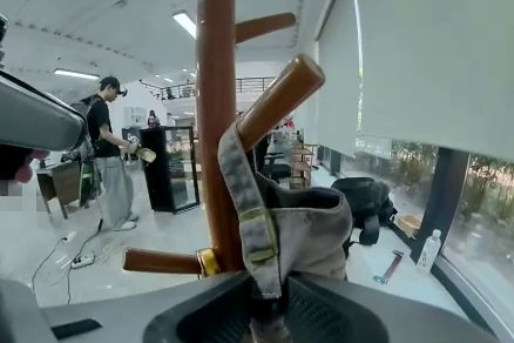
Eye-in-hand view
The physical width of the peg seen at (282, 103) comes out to 17 mm.
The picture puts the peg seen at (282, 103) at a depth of 84 mm.
